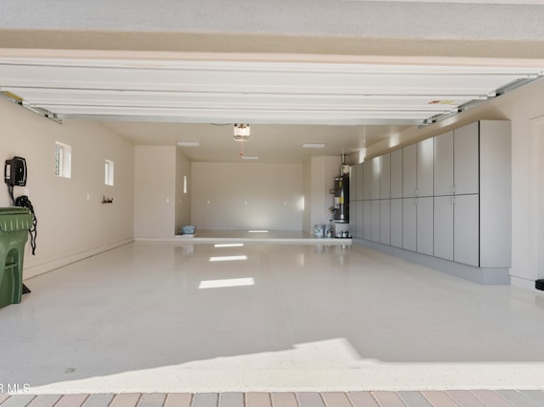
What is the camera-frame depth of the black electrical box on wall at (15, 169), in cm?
438.3
